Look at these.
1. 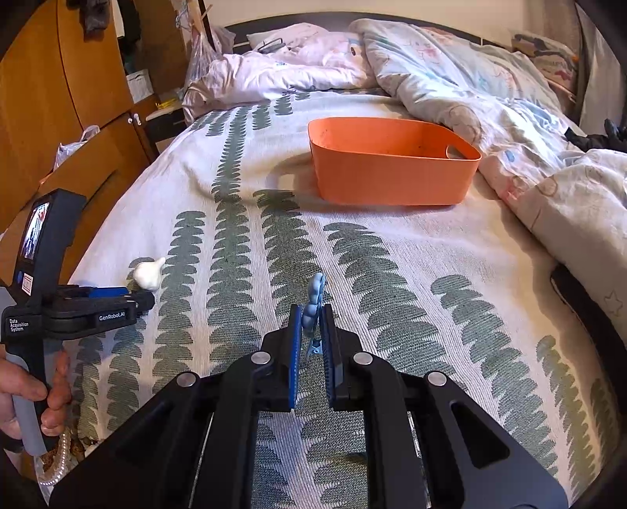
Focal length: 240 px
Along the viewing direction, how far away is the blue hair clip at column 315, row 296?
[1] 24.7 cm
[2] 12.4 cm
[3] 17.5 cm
2
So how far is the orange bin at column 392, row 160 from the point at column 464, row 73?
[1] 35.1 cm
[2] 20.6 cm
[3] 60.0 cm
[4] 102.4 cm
4
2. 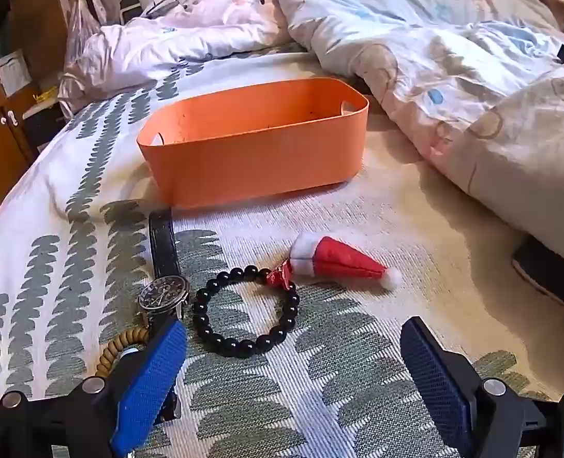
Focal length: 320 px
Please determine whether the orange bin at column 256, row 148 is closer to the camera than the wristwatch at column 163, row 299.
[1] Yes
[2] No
2
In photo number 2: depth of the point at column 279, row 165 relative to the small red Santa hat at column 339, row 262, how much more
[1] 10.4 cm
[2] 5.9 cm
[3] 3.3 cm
2
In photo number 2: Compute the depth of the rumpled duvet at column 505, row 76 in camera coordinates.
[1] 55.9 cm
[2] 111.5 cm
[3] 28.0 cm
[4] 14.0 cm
3
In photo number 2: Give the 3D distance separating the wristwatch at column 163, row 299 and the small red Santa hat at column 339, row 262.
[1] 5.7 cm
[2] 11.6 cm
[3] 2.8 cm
2
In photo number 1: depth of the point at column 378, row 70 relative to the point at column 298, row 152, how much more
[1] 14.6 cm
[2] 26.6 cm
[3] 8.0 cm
2
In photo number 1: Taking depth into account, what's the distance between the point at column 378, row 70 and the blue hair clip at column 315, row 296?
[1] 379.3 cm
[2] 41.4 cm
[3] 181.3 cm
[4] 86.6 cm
4
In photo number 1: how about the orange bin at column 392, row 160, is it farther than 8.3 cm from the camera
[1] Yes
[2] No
1
